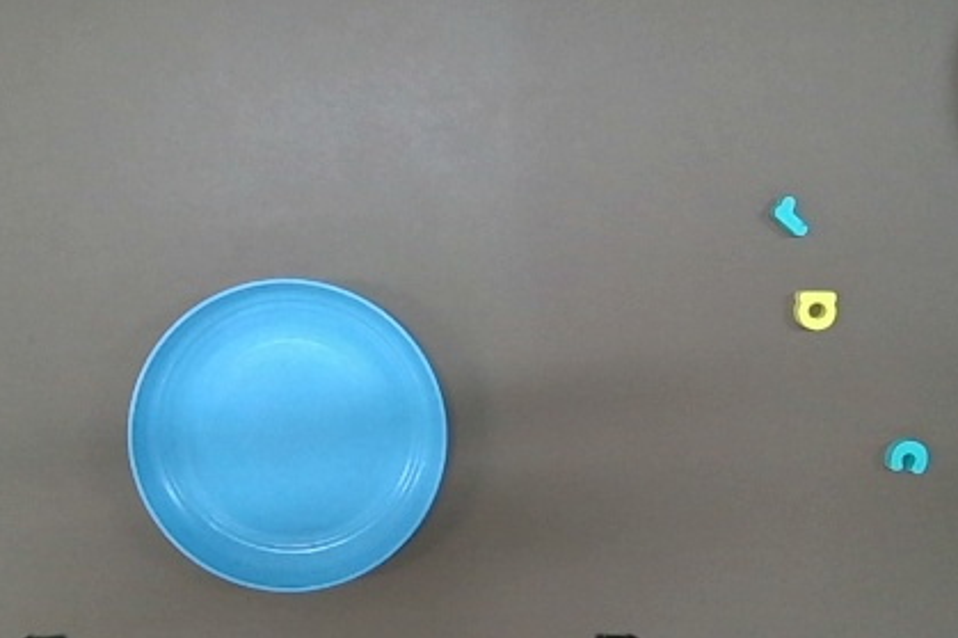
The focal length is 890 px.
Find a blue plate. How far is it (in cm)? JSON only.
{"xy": [284, 410], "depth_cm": 57.0}
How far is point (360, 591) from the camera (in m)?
0.585
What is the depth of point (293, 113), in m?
0.557
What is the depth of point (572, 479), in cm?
58.0
